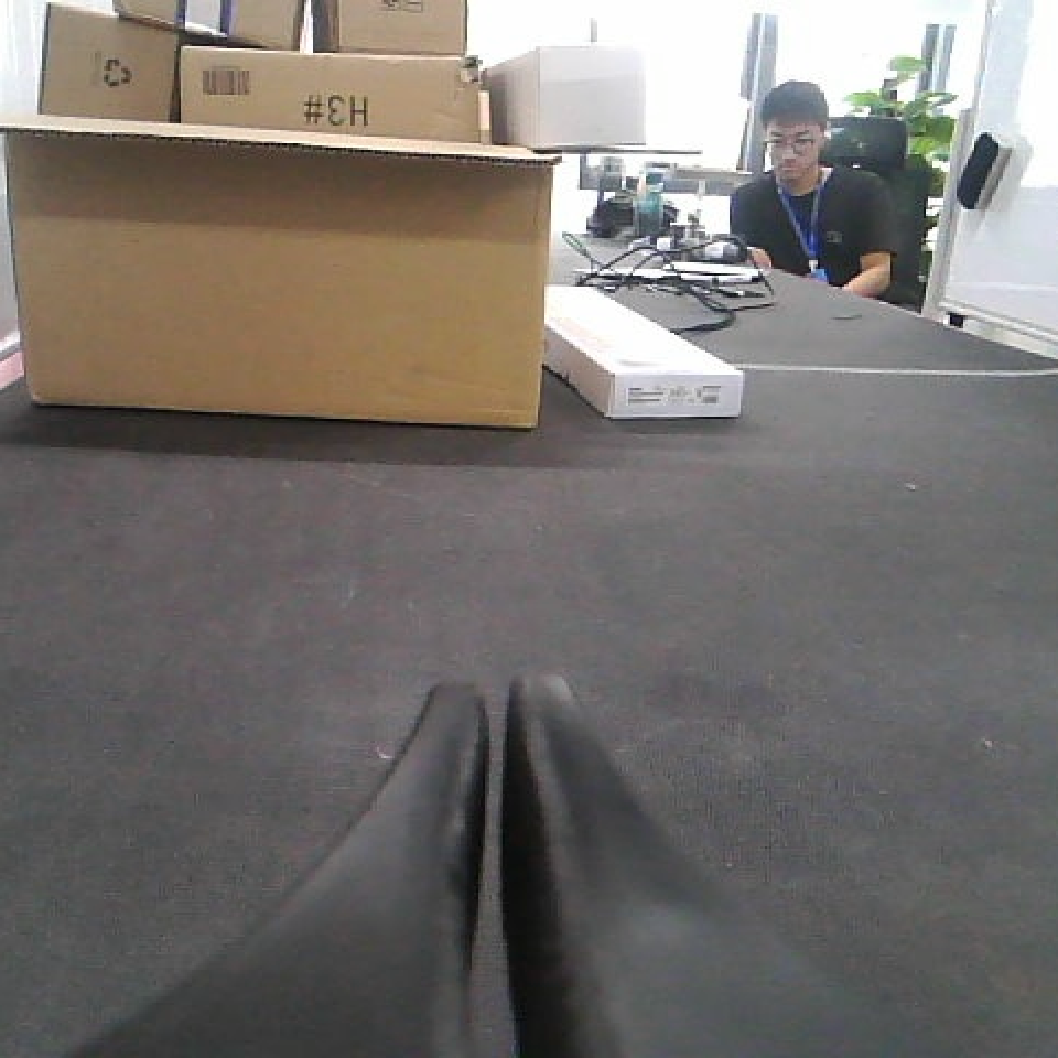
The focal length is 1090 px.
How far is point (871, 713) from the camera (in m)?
0.524
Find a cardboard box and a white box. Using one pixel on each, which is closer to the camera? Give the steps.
Cardboard box: at (210, 270), depth ≈ 93.0 cm
White box: at (574, 93), depth ≈ 84.1 cm
Depths: 84.1 < 93.0
Closer: white box
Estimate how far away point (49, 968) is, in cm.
34.1
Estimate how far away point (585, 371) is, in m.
1.121
